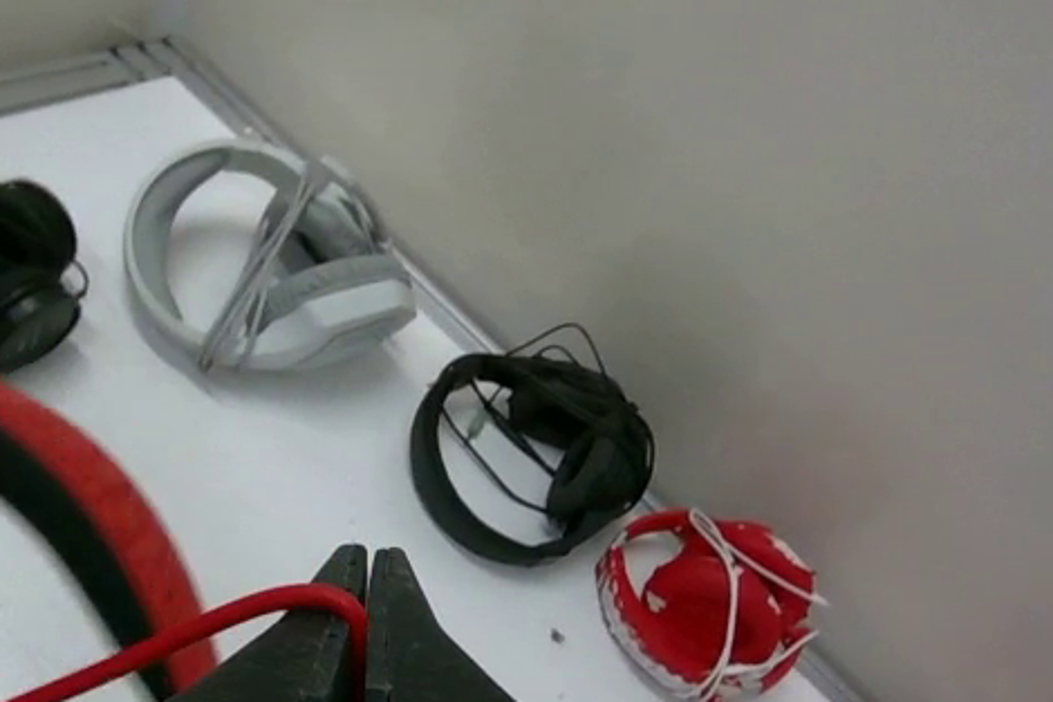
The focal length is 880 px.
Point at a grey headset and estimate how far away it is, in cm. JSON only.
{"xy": [346, 281], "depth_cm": 57.2}
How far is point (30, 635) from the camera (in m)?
0.468
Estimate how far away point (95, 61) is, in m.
0.783
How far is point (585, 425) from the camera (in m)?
0.642
